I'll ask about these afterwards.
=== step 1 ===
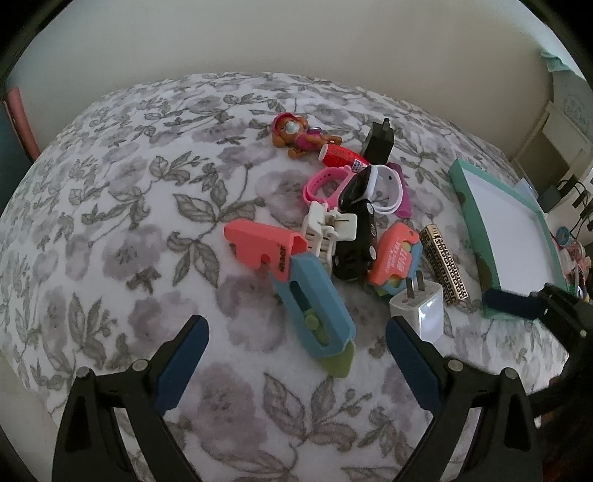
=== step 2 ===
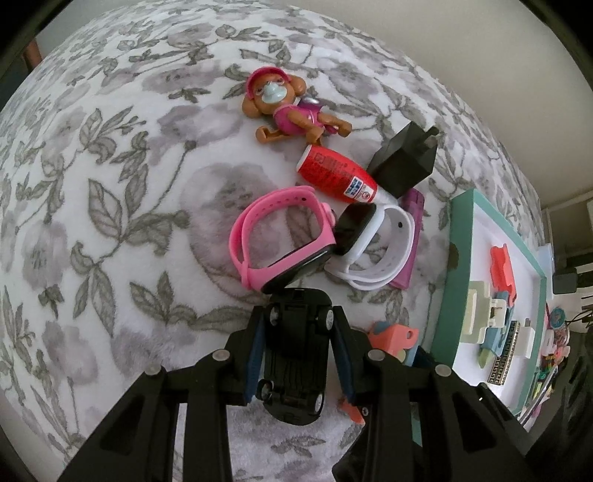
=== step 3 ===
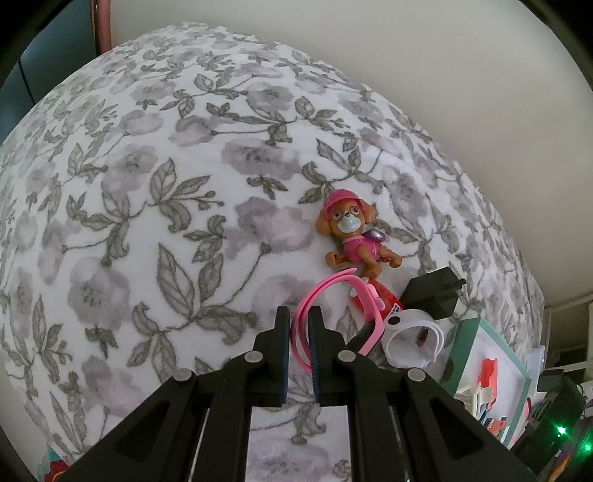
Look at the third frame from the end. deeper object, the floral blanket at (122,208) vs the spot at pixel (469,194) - The spot at pixel (469,194).
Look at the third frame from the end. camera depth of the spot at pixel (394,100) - 39.0 cm.
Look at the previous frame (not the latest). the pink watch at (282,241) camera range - 13.7 cm.
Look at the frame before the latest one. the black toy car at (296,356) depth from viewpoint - 10.4 cm.
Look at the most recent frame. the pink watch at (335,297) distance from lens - 18.0 cm.
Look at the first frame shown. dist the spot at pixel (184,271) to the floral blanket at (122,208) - 12.0 cm.
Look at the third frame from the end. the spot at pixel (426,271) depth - 19.2 cm.
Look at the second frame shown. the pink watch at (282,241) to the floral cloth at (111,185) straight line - 12.8 cm.
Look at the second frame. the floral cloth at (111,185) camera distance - 11.5 cm.
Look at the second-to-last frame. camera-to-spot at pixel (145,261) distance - 11.5 cm.
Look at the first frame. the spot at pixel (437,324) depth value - 13.9 cm.
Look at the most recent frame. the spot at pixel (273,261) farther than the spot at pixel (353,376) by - 10.9 cm.
